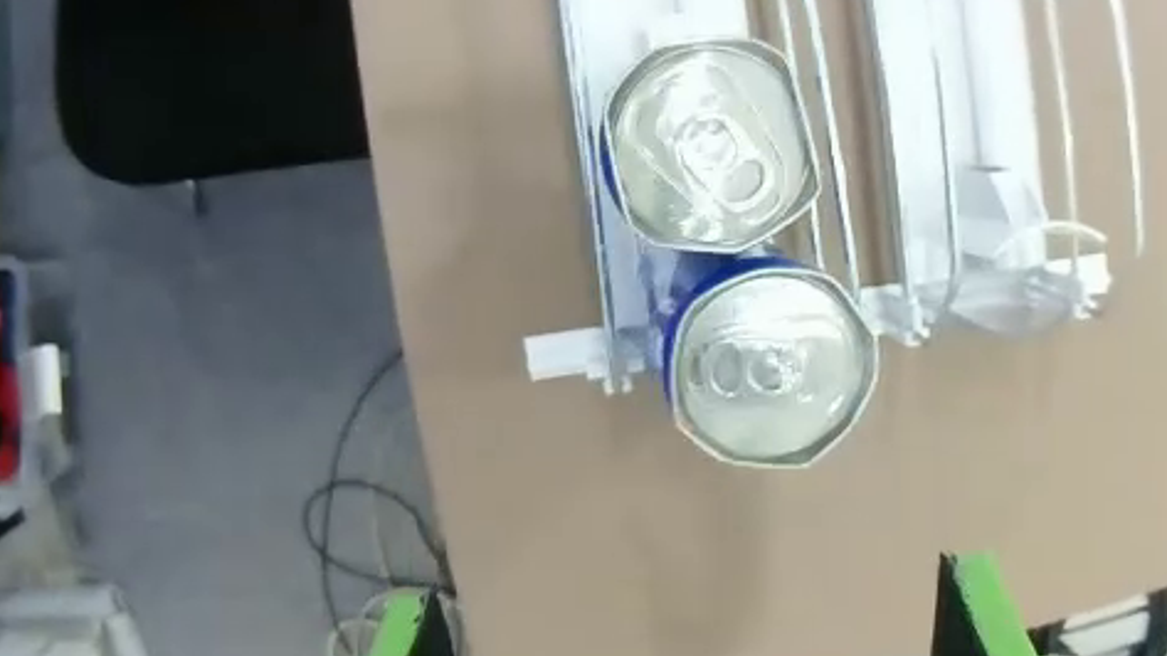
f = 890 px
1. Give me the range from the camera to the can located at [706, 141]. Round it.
20 cm
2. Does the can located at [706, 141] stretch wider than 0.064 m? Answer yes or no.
no
